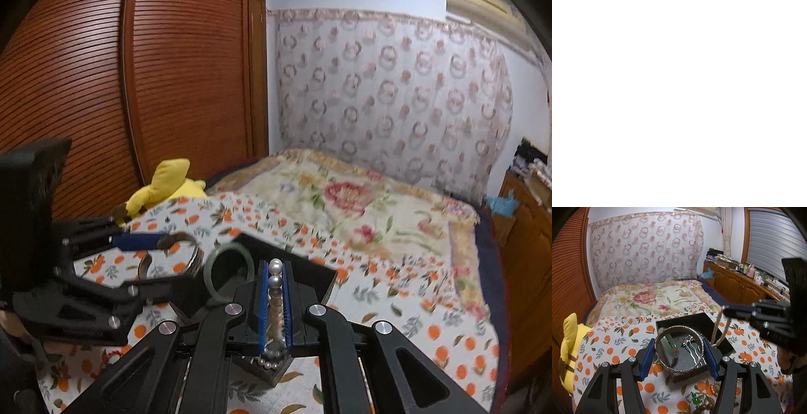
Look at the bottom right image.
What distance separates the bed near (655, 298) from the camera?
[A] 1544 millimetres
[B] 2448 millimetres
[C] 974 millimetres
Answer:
[C]
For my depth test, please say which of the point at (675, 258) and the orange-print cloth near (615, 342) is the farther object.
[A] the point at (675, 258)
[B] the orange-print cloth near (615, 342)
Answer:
[A]
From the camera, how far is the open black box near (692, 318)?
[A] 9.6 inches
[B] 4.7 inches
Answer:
[A]
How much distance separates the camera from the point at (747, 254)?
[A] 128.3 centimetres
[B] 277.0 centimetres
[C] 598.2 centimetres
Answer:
[A]
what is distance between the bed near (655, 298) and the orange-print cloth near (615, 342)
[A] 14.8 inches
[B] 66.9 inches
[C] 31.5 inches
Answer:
[C]
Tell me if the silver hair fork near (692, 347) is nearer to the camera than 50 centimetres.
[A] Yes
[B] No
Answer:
[A]
